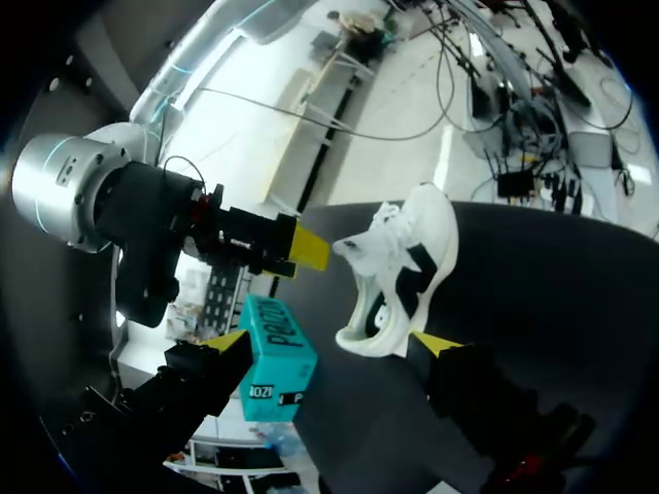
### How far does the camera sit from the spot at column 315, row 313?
61.6 cm

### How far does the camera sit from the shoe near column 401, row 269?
27.9 cm

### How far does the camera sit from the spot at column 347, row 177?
245.4 cm

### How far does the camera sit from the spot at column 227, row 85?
238.2 cm

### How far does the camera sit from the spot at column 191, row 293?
259.2 cm

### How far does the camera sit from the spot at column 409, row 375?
29.5 cm

